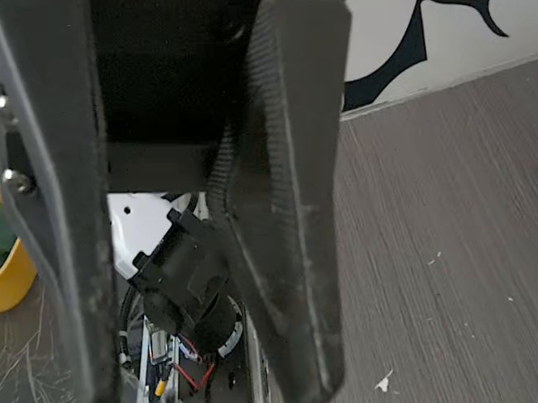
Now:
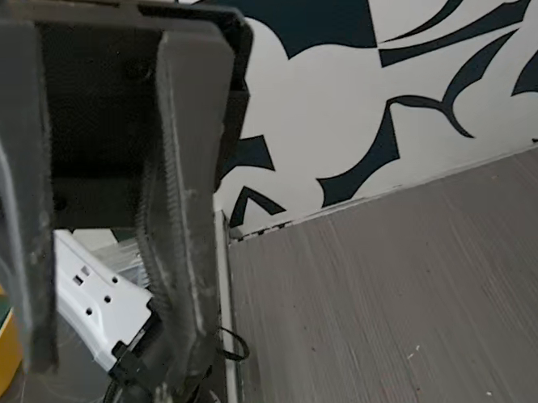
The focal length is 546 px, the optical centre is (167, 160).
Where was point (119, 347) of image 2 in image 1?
[140, 258]
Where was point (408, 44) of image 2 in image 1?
out of view
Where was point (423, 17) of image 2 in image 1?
out of view
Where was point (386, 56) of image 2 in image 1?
out of view
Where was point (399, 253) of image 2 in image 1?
[422, 160]
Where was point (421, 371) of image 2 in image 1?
[442, 277]
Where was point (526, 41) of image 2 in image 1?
out of view
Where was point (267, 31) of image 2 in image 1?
out of view
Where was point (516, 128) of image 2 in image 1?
out of view
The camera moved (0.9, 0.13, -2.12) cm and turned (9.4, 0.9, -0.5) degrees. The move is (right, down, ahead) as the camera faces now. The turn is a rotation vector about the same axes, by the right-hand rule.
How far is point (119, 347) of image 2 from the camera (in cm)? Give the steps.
Same point in image 1: (140, 258)
Lens distortion: small, but non-square pixels can throw off triangulation
Estimated depth ≈ 45.2 cm
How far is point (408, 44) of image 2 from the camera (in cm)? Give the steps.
Same point in image 1: out of view, so can't triangulate
Estimated depth ≈ 66.4 cm
